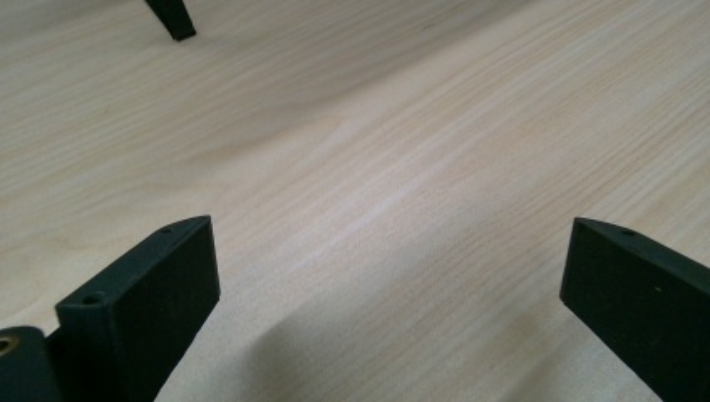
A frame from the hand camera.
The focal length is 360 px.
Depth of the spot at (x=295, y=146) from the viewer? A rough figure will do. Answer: 9 inches from the camera.
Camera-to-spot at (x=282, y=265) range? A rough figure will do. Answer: Close to 7 inches.
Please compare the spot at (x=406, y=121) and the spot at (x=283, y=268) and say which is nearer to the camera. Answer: The spot at (x=283, y=268) is in front.
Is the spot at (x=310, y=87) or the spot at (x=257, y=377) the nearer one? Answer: The spot at (x=257, y=377).
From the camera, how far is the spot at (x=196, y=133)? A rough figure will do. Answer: Looks like 9 inches.
